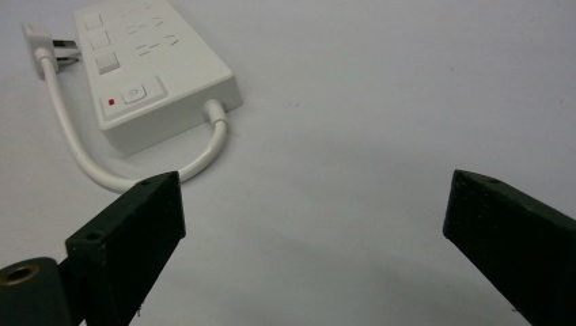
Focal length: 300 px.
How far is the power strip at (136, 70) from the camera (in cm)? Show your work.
Physical size ≈ 8.2 cm
Opposite edges: (91, 87), (206, 46)
Apparent size = √((206 - 91)² + (87 - 46)²) = 122 px
Distance from the camera = focal length · physical size / apparent size = 300 · 8.2 / 122 = 20.2 cm
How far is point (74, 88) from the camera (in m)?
0.243
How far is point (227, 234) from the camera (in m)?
0.141
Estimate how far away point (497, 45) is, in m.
0.220
